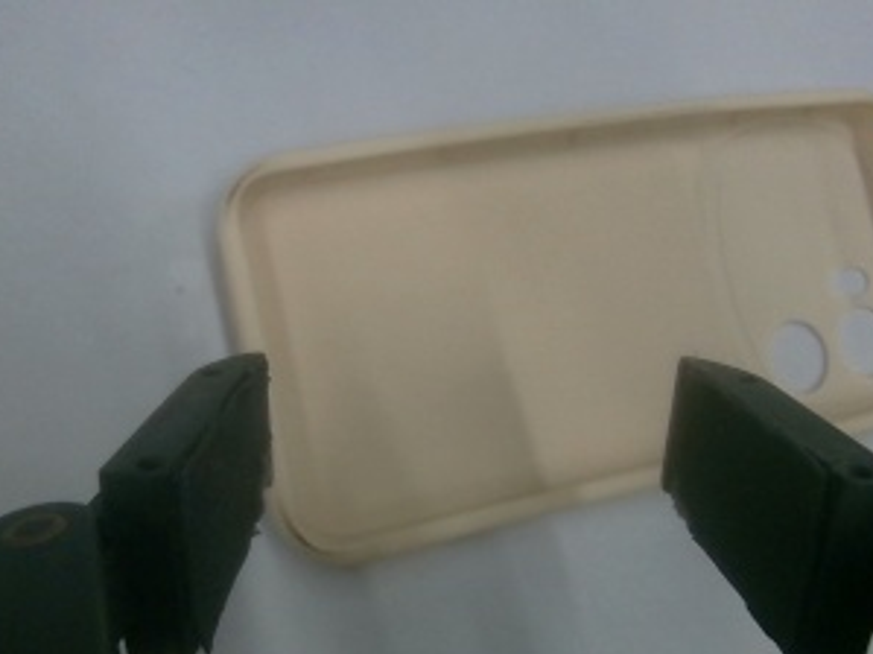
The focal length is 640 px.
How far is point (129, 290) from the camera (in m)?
0.128
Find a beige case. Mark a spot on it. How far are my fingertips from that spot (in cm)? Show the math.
Where the fingertips would meet: pixel (461, 386), depth ≈ 11.2 cm
Beige case: pixel (483, 272), depth ≈ 14.2 cm
Ahead = object depth - fingertip depth = 14.2 - 11.2 = 3.0 cm
Right of the fingertips ≈ 0.7 cm
Down from the fingertips ≈ -2.4 cm
Distance = √(ahead² + right² + down²) = √(3.0² + 0.7² + (-2.4)²) = 3.9 cm
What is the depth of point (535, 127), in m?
0.147
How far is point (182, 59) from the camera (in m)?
0.135
